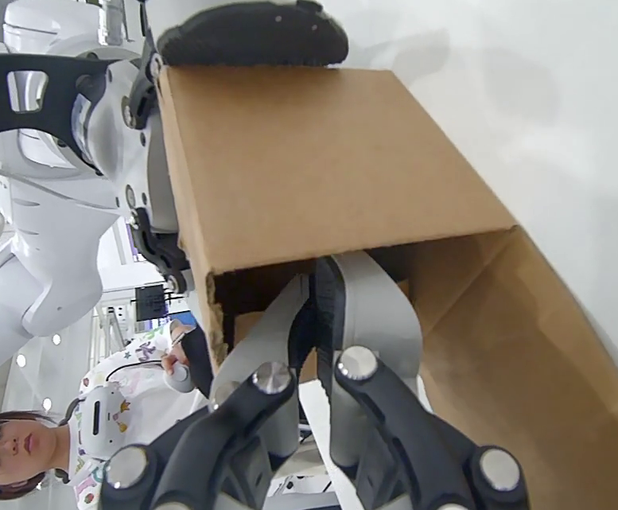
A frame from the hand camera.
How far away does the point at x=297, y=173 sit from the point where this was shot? 0.099 metres, roughly.
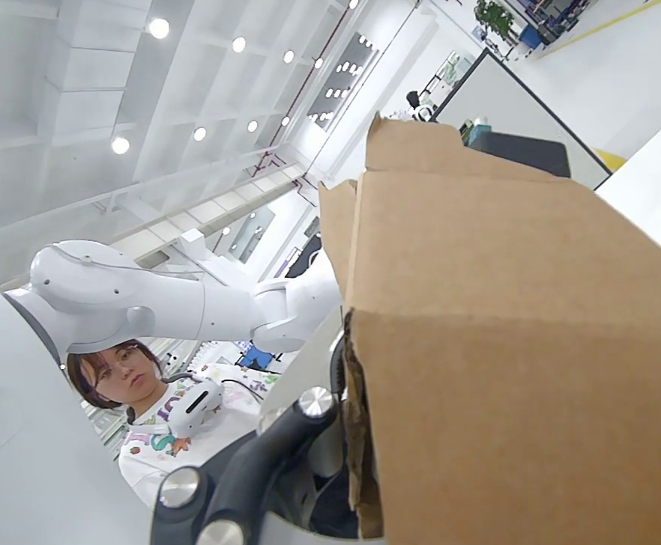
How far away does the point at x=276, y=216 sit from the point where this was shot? 5.511 metres, roughly.
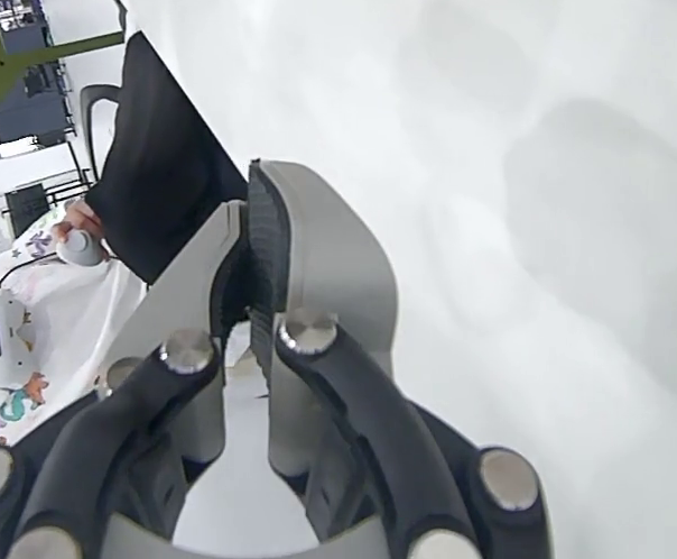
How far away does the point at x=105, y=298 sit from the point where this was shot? 0.855 metres, roughly.
